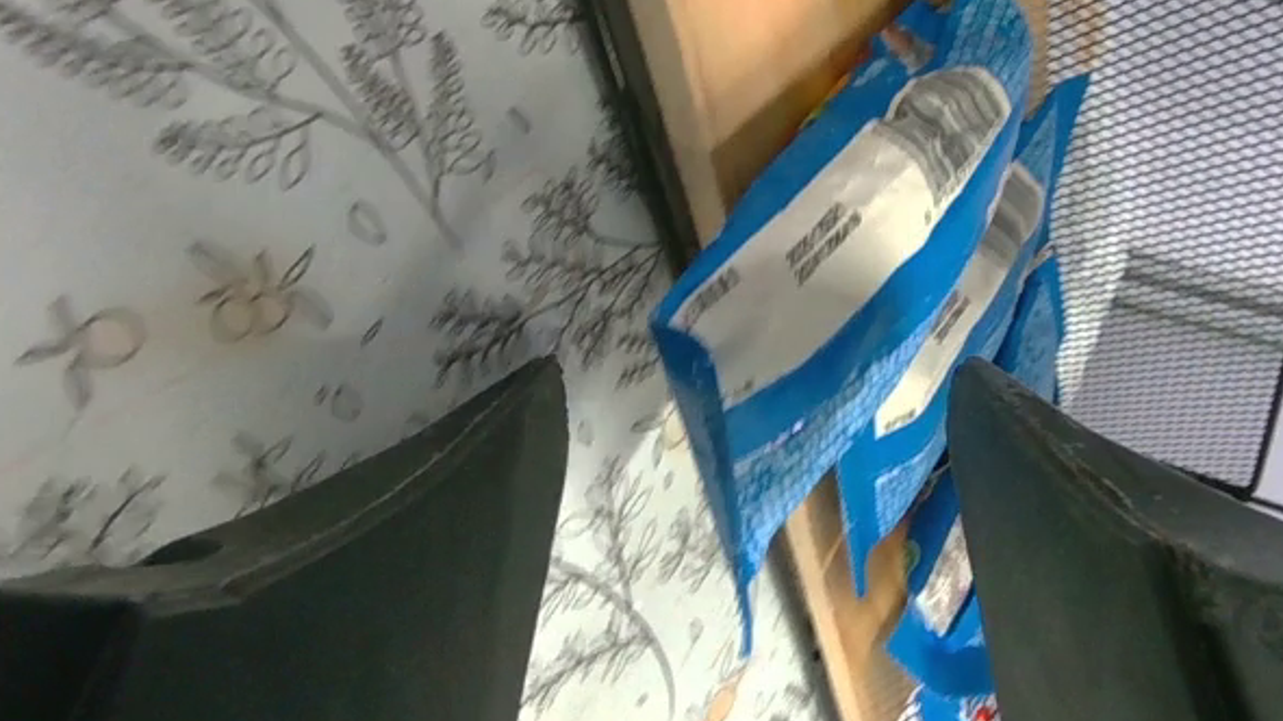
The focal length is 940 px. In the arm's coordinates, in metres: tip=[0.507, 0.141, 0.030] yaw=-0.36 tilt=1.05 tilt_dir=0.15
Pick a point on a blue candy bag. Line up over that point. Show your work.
Blue candy bag: pixel (793, 320)
Spot straight below the gripper: (754, 376)
Offset right in the image ≈ -0.001 m
Offset up in the image ≈ 0.012 m
Image right, in the arm's axes = (cos(yaw), sin(yaw)) = (cos(-0.36), sin(-0.36)) = (0.936, -0.352)
Image up, in the arm's axes = (-sin(yaw), cos(yaw)) = (0.352, 0.936)
Move = offset right * image right + offset up * image up = -0.001 * (0.936, -0.352) + 0.012 * (0.352, 0.936) = (0.003, 0.012) m
Target = tip + move = (0.507, 0.141) + (0.003, 0.012) = (0.510, 0.153) m
Length of the move = sqrt(0.003^2 + 0.012^2) = 0.012 m
Lined up to begin with (within 0.02 m)? 0.012 < 0.02, so yes
